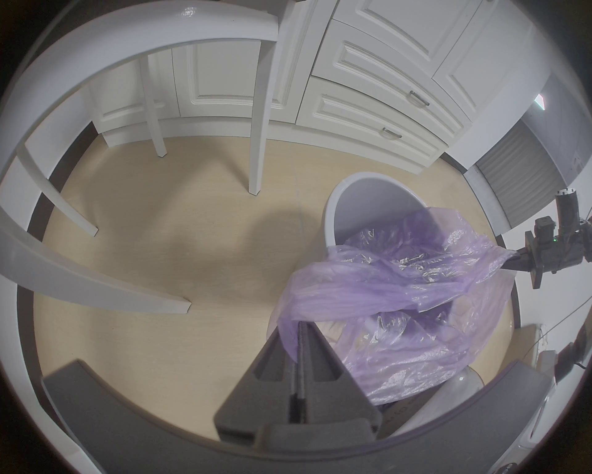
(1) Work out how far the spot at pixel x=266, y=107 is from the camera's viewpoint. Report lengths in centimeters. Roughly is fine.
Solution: approximately 22 centimeters
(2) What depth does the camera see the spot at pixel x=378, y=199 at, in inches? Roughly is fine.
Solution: approximately 9 inches
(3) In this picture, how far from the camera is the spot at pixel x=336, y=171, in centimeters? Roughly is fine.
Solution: approximately 57 centimeters
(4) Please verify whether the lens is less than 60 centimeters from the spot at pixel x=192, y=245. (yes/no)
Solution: yes
